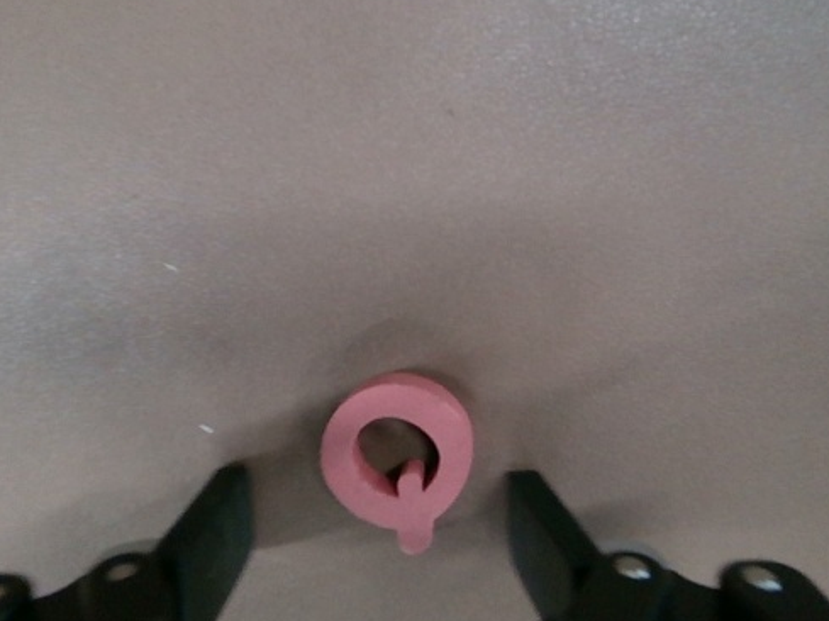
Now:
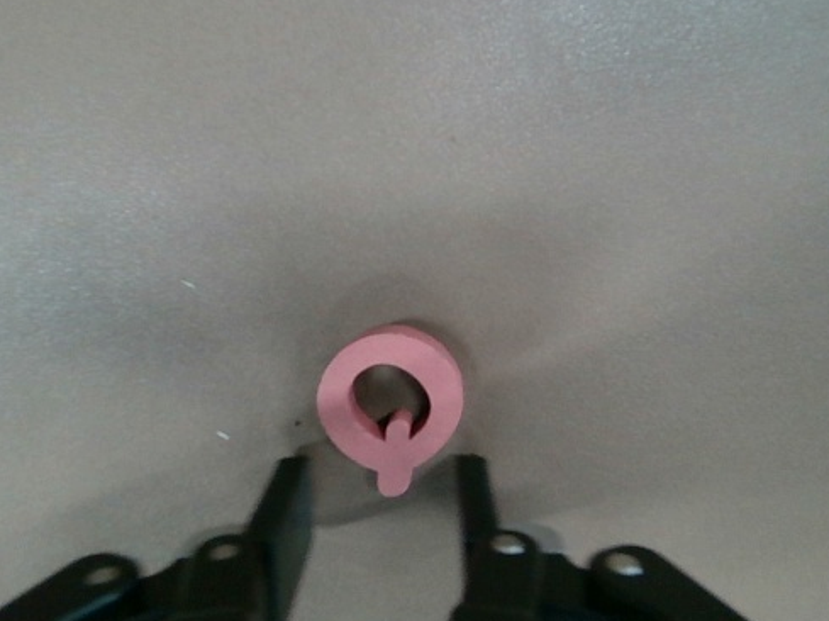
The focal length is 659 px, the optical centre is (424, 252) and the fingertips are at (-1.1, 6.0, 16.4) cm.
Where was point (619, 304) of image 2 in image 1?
[634, 325]
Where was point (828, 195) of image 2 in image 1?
out of view
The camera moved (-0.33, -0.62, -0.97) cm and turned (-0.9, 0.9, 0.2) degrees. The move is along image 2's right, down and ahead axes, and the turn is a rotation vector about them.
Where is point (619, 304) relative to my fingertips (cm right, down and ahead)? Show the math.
In image 1: (634, 325)
Lens distortion: small
Without the rotation = (634, 325) rotated by (0.9, -0.9, -0.2) degrees = (623, 313)
Shift in y = 313 - 304 = 9 px, too small to triangulate
Depth by eye ~ 15.0 cm
Right of the camera = (x - centre x) * depth / focal length = (619 - 424) * 15.0 / 659 = 4.4 cm
Down from the camera = (y - centre y) * depth / focal length = (304 - 252) * 15.0 / 659 = 1.2 cm
From the fingertips = (right, down, depth) - fingertips = (4.4, 1.2, 15.0) - (-1.1, 6.0, 16.4) = (5.5, -4.8, -1.4) cm
Would closing now pinch that exact spot? no
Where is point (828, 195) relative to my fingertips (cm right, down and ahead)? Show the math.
In image 1: out of view, so can't triangulate
Depth by eye ~ 14.5 cm
Right of the camera = (x - centre x) * depth / focal length = (828 - 424) * 14.5 / 659 = 8.9 cm
Down from the camera = (y - centre y) * depth / focal length = (195 - 252) * 14.5 / 659 = -1.3 cm
From the fingertips = (right, down, depth) - fingertips = (8.9, -1.3, 14.5) - (-1.1, 6.0, 16.4) = (10.0, -7.3, -1.9) cm
Would closing now pinch that exact spot? no
